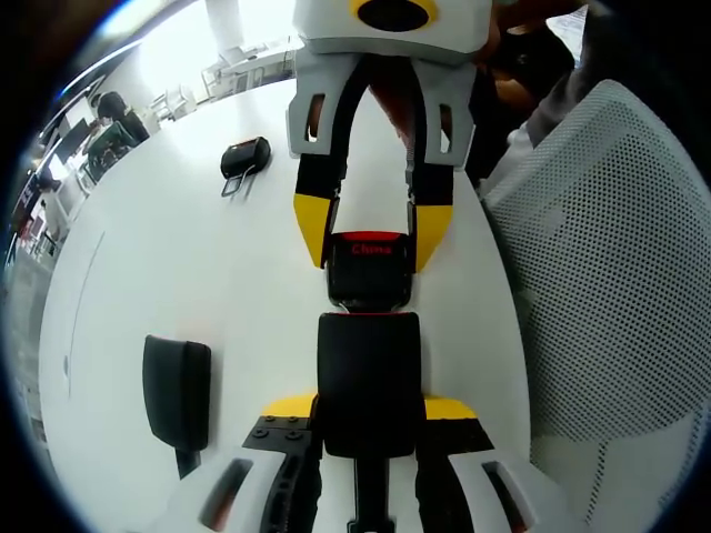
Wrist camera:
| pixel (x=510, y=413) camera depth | 11.3 cm |
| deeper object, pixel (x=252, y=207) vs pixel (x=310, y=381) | pixel (x=252, y=207) |
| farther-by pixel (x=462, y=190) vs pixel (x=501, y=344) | 5.6 cm |
